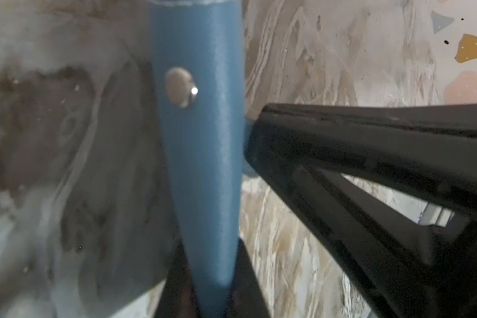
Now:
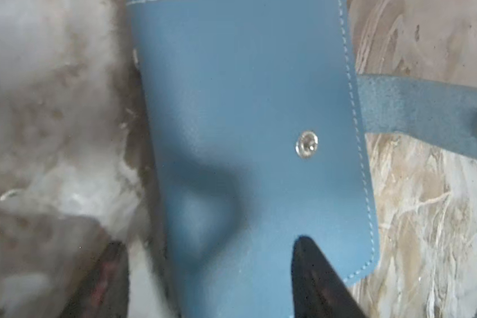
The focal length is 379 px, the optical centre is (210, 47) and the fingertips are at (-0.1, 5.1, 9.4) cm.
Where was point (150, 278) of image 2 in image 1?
[33, 307]
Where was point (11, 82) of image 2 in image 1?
out of view
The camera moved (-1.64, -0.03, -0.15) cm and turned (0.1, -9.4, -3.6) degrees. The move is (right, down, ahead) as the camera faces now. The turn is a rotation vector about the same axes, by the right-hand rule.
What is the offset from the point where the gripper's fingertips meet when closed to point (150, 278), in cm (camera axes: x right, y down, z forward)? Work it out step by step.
Match in image 1: (33, 307)
Lens distortion: small
Corrected for the turn = (33, 307) rotated by (-0.1, 9.4, 3.6) degrees = (89, 283)
Disparity in x = 89 − 150 = -61 px
Pixels from centre = 89 − 210 = -121 px
Depth = (focal length × move right − pixels from centre × move ahead) ÷ disparity = (379 × (-1.64) − (-121) × (-0.15)) ÷ (-61) = (-621.56 − 18.15) ÷ (-61) = -639.71 ÷ (-61) = 10.5 cm
Right of the camera ≈ -1.7 cm
Down from the camera ≈ 6.0 cm
From the fingertips = (right, down, depth) − fingertips = (-1.7, 6.0, 10.5) − (-0.1, 5.1, 9.4) = (-1.6, 0.9, 1.1) cm
If I closed now, would that point be between the fingertips? maybe
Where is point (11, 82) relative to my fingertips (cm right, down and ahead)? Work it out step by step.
Match in image 1: out of view, so can't triangulate
Estimated depth ≈ 8.3 cm
Right of the camera = (x − centre x) × depth ÷ focal length = (11 − 210) × 8.3 ÷ 379 = -4.4 cm
Down from the camera = (y − centre y) × depth ÷ focal length = (82 − 47) × 8.3 ÷ 379 = 0.8 cm
From the fingertips = (right, down, depth) − fingertips = (-4.4, 0.8, 8.3) − (-0.1, 5.1, 9.4) = (-4.3, -4.3, -1.1) cm
If I closed now, would that point be between the fingertips? no
